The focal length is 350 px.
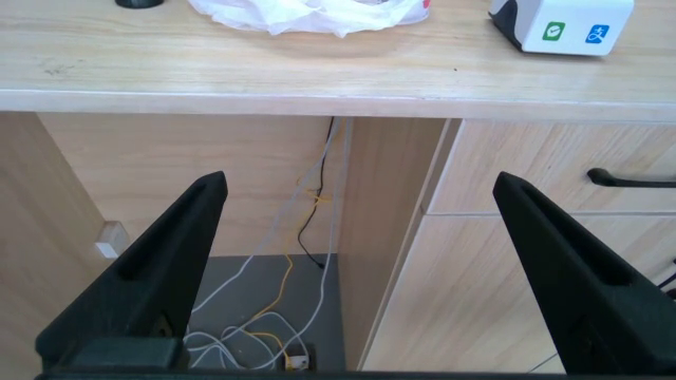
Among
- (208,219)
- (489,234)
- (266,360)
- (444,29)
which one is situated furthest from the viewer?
(266,360)

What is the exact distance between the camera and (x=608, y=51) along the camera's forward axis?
1.094 ft

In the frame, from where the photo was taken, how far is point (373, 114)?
296mm

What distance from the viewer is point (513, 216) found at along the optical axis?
0.384 feet

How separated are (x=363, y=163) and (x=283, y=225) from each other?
0.501 metres

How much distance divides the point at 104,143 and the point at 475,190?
885 mm

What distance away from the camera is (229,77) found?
291 mm

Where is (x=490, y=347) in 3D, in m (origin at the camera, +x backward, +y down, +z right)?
(-0.721, 0.314, 0.331)

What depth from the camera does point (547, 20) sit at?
1.047 feet

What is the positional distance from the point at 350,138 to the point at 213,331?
0.725m

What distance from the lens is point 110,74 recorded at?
28.4 cm

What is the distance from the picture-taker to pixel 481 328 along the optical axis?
0.639 m

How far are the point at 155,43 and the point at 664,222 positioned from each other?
0.679m

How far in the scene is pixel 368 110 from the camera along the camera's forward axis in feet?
0.957

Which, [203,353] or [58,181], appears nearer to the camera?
[58,181]

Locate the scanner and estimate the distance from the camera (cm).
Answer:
[559, 24], 32.0 cm

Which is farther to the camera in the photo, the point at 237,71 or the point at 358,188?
the point at 358,188

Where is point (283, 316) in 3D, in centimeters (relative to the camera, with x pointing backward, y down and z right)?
(-110.7, 37.7, -16.0)
